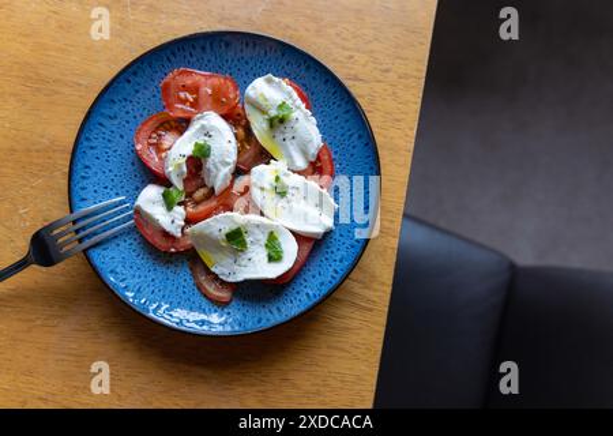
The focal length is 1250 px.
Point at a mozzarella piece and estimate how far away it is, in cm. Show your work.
Position in the image: (247, 258)
Edge pixels: (190, 237), (296, 255)
Span in the image = √((296 − 190)² + (255 − 237)²) = 108 px
Real span ≈ 7.6 cm
Depth = focal length × real span ÷ span in the image = 1250 × 7.6 ÷ 108 = 88.0 cm
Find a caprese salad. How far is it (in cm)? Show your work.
Position in the image: (234, 180)
Edge pixels: (210, 74), (259, 278)
Span in the image = √((259 − 210)² + (278 − 74)²) = 210 px
Real span ≈ 14.9 cm
Depth = focal length × real span ÷ span in the image = 1250 × 14.9 ÷ 210 = 88.7 cm
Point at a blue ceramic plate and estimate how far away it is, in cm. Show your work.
Position in the image: (128, 176)
Edge pixels: (188, 331), (237, 32)
Span in the image = √((237 − 188)² + (331 − 32)²) = 303 px
Real span ≈ 21.8 cm
Depth = focal length × real span ÷ span in the image = 1250 × 21.8 ÷ 303 = 89.9 cm
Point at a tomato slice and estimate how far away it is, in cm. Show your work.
Position in the image: (198, 93)
Edge pixels: (162, 91), (239, 94)
Span in the image = √((239 − 162)² + (94 − 91)²) = 77 px
Real span ≈ 5.5 cm
Depth = focal length × real span ÷ span in the image = 1250 × 5.5 ÷ 77 = 89.3 cm
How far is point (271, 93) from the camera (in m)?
0.887
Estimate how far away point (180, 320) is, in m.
0.883
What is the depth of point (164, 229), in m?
0.879
